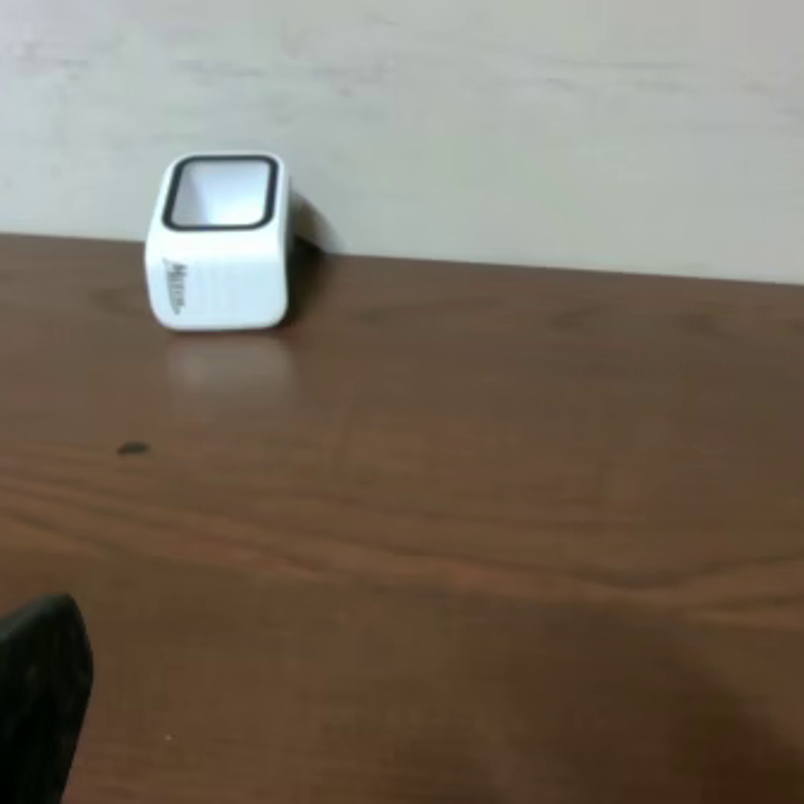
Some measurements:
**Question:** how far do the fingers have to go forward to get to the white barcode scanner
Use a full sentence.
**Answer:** Along the gripper's pointing direction, the white barcode scanner lies ahead of the fingertips by 40.0 cm.

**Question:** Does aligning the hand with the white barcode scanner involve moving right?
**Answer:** no

